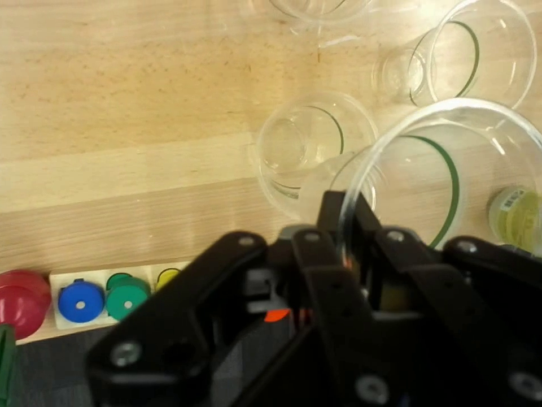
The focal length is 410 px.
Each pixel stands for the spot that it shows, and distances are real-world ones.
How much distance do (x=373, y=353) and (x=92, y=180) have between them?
346 mm

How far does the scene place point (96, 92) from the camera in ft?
1.156

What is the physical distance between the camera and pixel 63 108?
349mm

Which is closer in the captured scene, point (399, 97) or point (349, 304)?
point (349, 304)

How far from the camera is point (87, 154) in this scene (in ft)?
1.185

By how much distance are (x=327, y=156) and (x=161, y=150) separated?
16.0cm

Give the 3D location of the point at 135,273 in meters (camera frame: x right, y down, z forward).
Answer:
(-0.126, 0.065, 0.387)

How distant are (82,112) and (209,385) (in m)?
0.325

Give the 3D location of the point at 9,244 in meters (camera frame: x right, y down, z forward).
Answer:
(-0.227, 0.036, 0.363)

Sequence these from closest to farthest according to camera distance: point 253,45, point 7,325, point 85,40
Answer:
point 7,325
point 85,40
point 253,45

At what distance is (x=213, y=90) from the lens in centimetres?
37.4

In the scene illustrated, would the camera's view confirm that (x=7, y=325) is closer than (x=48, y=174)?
Yes

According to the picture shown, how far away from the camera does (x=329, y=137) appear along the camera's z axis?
0.410m

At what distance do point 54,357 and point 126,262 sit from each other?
3.617ft

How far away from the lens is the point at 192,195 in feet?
1.283

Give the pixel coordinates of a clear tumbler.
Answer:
(453, 176)

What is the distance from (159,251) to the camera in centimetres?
39.6

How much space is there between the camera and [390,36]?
40.1 cm
